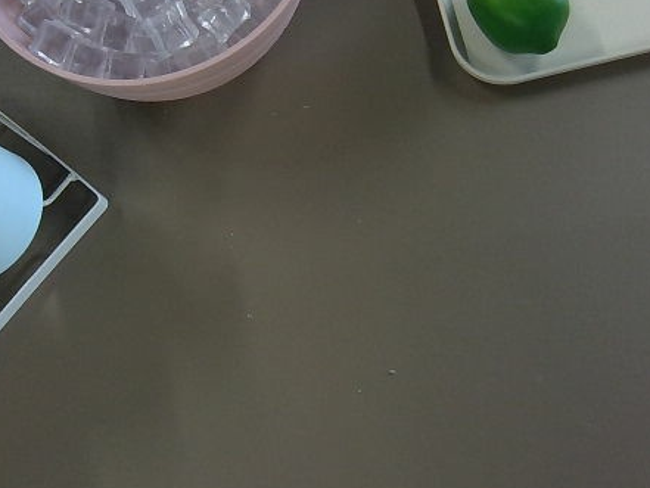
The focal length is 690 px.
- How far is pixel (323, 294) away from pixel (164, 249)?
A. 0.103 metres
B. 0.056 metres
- A. 0.103 metres
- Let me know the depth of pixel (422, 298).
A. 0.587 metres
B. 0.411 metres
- B. 0.411 metres
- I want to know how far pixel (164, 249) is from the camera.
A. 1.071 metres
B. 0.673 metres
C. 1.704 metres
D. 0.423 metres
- D. 0.423 metres
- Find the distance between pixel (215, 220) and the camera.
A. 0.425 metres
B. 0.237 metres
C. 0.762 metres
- A. 0.425 metres
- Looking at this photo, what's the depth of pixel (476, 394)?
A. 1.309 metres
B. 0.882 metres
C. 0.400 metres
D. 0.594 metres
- C. 0.400 metres
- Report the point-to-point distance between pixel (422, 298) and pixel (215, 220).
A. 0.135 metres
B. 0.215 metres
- A. 0.135 metres
